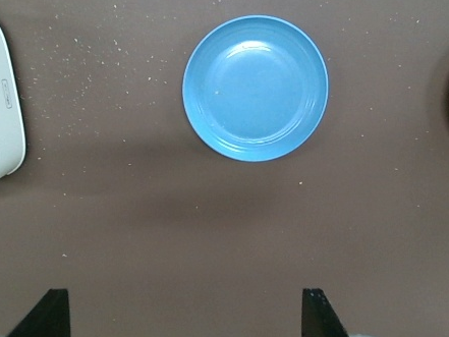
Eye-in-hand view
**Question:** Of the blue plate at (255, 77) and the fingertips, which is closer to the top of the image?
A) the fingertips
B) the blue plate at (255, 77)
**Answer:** B

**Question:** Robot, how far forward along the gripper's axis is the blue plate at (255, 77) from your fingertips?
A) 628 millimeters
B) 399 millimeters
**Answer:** B

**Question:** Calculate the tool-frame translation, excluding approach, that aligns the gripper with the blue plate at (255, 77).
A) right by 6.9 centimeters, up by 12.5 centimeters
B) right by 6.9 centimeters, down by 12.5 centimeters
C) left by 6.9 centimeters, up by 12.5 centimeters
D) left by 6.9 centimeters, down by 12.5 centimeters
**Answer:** A

